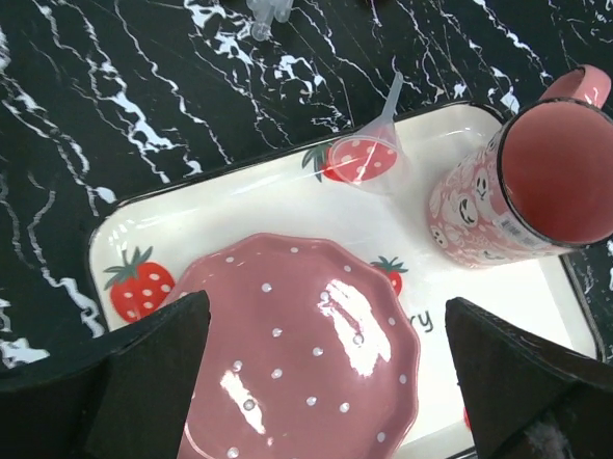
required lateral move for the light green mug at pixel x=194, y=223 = Not in frame.
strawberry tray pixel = x=135, y=223
